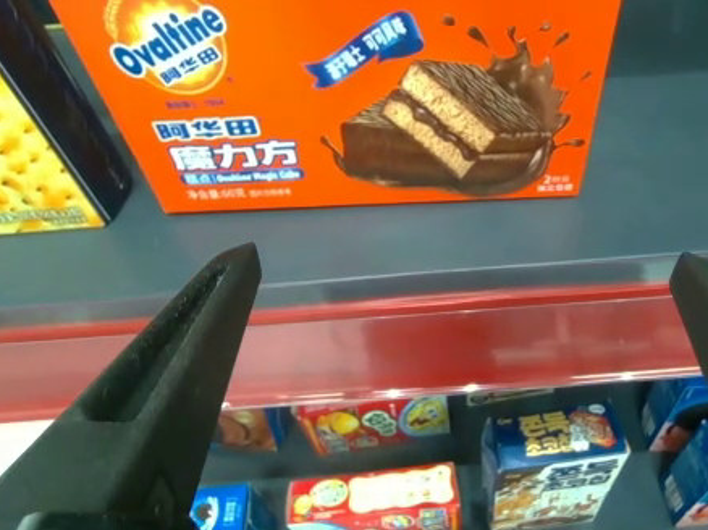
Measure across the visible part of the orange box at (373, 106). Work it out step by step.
Real size ≈ 16.6 cm
Edges: (107, 106), (597, 106)
Size in pixels = 597 - 107 = 490 px
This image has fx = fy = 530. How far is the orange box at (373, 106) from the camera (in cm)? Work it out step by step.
Distance from the camera = focal length · real size / size in pixels = 530 · 16.6 / 490 = 18.0 cm
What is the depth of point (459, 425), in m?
0.536
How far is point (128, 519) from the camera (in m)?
0.071
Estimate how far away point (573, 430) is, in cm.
39.0
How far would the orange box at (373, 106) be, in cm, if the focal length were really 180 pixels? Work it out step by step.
Distance from the camera = focal length · real size / size in pixels = 180 · 16.6 / 490 = 6.1 cm
